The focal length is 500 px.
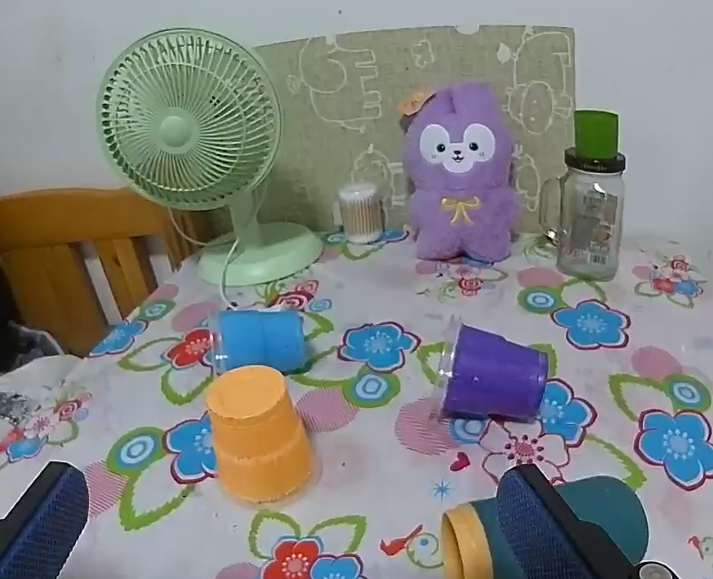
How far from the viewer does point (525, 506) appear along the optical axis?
9.9cm

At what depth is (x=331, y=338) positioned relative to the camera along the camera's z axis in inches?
19.30

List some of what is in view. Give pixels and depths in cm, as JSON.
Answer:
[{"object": "purple cup", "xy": [492, 374], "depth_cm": 34.0}, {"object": "blue cup", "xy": [260, 341], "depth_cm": 41.0}, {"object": "orange cup", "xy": [260, 435], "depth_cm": 29.3}]

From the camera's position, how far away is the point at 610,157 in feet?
1.57

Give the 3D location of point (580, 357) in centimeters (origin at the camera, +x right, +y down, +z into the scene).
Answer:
(20.4, 5.8, 42.2)

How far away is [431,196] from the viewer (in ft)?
1.95

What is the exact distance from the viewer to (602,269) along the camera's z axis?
0.52 m

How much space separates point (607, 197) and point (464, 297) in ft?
0.65

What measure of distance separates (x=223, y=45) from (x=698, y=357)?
0.56 meters

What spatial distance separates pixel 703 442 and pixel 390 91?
54.4 cm

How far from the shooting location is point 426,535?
0.28 metres

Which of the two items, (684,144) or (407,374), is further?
(684,144)

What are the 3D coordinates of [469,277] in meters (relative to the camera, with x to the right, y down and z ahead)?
(0.131, -0.015, 0.573)

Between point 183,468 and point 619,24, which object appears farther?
point 619,24

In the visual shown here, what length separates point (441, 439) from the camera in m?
0.35

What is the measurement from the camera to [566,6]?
527mm

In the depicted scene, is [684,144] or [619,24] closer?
[619,24]

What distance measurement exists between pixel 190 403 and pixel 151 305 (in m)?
0.23
